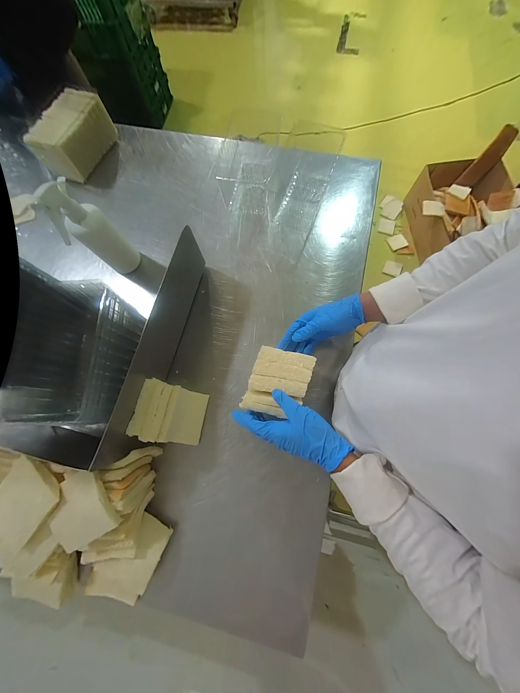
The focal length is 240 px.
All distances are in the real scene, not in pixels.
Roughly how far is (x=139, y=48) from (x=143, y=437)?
2.370m

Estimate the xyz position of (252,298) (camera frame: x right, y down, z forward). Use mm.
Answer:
(-18, -107, 532)

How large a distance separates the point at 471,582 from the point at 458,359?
0.224 m

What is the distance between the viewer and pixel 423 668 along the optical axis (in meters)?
0.532

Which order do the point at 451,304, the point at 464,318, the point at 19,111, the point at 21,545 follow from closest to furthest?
1. the point at 464,318
2. the point at 451,304
3. the point at 21,545
4. the point at 19,111

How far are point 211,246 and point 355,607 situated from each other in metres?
1.029

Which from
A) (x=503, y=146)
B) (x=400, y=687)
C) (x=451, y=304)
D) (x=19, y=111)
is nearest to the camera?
(x=451, y=304)

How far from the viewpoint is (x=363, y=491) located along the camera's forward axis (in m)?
0.288

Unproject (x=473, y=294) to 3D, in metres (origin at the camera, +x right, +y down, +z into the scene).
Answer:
(0.211, -0.052, 0.237)

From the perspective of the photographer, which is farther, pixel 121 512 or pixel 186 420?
pixel 186 420

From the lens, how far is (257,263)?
0.551 m

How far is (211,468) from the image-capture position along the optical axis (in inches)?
18.21

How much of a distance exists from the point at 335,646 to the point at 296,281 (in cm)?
84.0

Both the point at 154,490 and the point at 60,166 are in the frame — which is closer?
the point at 154,490

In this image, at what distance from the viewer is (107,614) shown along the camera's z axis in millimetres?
506

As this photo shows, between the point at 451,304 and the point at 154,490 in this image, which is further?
the point at 154,490

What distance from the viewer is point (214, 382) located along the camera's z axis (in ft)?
1.606

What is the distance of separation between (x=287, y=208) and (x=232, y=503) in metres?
0.659

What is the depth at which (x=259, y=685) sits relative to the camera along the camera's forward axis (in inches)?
17.54

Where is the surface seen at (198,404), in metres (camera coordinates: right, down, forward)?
(-0.120, 0.115, 0.472)

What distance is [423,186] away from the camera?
1357mm

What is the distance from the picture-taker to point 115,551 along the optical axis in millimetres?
385

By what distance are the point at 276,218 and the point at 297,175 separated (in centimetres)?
14.2
